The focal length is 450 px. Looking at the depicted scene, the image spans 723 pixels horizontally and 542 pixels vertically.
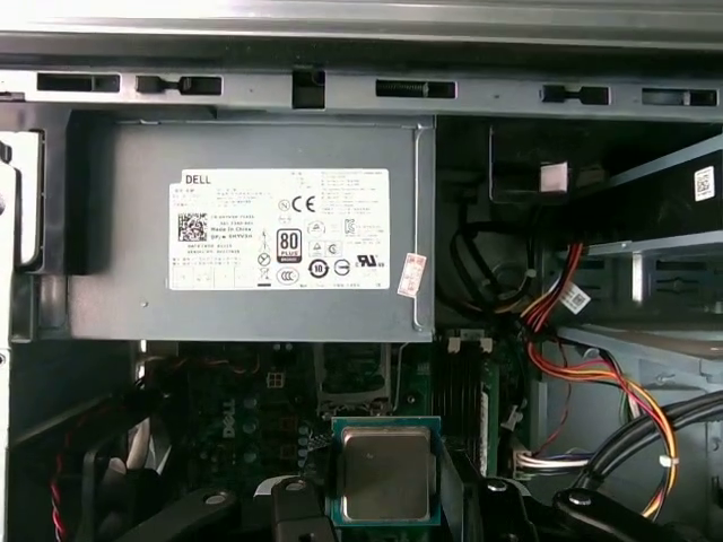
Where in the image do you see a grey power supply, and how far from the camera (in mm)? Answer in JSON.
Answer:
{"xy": [249, 226], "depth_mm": 157}

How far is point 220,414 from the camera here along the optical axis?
0.30 meters

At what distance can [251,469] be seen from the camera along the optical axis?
0.30 m

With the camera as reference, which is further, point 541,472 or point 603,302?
point 603,302

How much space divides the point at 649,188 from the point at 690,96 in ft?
0.20

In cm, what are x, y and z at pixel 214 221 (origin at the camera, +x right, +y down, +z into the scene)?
(-5.2, -1.9, 15.7)

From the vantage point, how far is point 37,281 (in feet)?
0.49

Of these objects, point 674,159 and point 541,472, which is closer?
point 674,159

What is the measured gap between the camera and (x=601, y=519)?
0.314ft

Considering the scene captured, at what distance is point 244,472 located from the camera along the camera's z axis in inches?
11.67

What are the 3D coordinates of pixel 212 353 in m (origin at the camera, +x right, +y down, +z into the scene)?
(-0.098, 0.051, 0.295)

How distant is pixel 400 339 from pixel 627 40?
127 mm

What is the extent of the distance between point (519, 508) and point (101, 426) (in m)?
0.16

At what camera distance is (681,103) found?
15.4cm

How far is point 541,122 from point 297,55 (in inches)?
3.46

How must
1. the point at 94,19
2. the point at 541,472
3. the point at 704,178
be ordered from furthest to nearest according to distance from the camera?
1. the point at 541,472
2. the point at 704,178
3. the point at 94,19

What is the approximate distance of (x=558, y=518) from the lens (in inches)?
4.03

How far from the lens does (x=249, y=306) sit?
0.16 m
